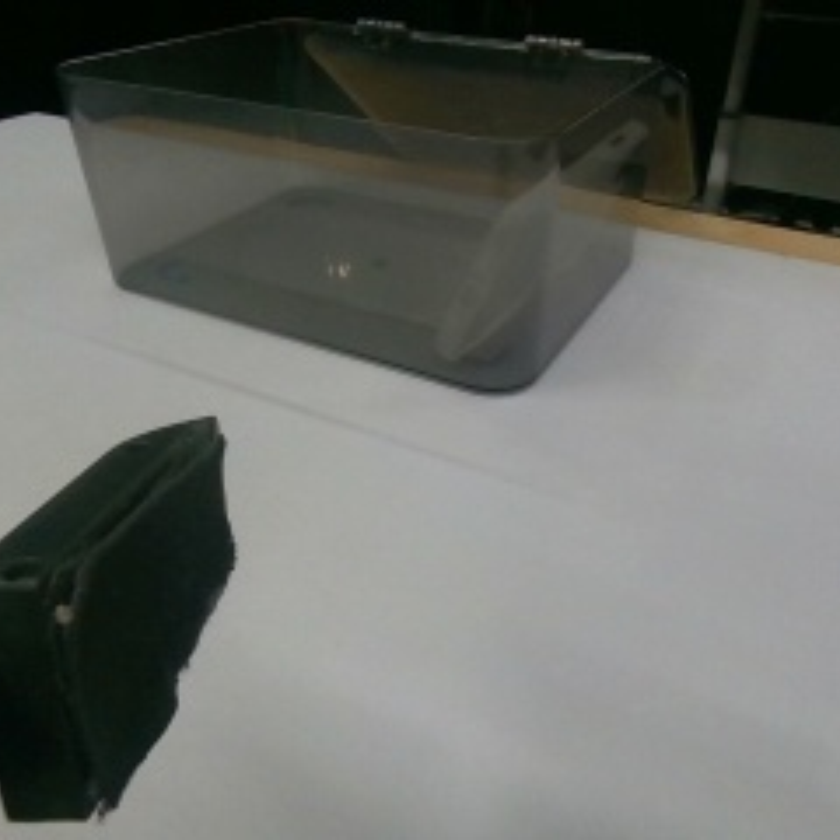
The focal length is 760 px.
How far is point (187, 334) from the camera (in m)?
0.334
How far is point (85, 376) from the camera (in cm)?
30.7
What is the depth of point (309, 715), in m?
0.185
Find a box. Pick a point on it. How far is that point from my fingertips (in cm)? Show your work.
Where the fingertips would meet: at (520, 463), depth ≈ 11.2 cm
Box: at (362, 180), depth ≈ 27.0 cm
Forward = object depth − fingertip depth = 27.0 − 11.2 = 15.8 cm
Right of the fingertips ≈ -4.4 cm
Down from the fingertips ≈ -9.1 cm
Distance = √(forward² + right² + down²) = √(15.8² + (-4.4)² + (-9.1)²) = 18.8 cm
